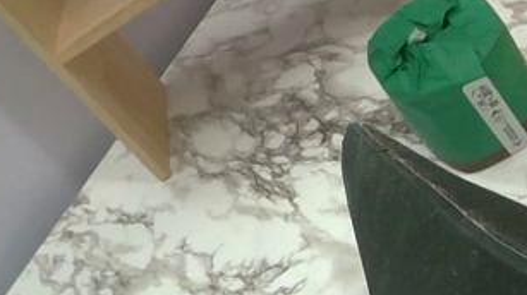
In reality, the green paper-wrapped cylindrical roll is 9.9 centimetres wide.
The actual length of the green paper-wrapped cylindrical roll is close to 14.8 centimetres.
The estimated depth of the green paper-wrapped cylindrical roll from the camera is 50.2 centimetres.
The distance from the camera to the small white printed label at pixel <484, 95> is 49.9 centimetres.
